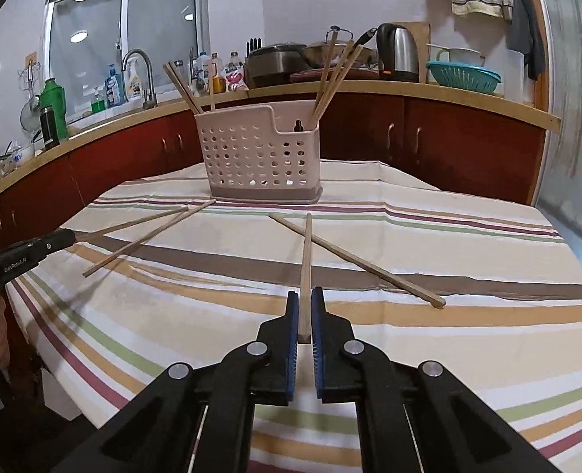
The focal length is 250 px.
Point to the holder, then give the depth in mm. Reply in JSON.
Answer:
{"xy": [261, 156], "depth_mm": 344}

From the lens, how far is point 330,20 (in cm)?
103.9

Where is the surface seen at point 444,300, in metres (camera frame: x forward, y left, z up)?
(0.184, -0.131, -0.056)

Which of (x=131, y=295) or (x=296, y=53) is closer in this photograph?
(x=131, y=295)

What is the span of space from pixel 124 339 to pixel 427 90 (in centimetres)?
72.9

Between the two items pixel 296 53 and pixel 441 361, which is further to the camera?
pixel 296 53

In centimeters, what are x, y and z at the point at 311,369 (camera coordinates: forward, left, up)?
(15.5, -1.3, -9.0)

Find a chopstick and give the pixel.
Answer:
(307, 263)

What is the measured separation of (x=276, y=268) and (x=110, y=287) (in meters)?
0.20

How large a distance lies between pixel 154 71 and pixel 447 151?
1658 mm

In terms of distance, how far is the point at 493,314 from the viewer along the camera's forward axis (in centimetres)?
16.2

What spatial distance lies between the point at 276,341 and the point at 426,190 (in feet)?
1.29

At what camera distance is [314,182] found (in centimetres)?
35.8

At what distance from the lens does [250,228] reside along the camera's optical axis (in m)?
0.32

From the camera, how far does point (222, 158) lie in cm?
36.4

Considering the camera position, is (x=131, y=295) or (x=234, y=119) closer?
(x=131, y=295)

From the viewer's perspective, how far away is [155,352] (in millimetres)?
172

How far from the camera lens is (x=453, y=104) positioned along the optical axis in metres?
0.45

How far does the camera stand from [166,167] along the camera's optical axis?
0.86 metres
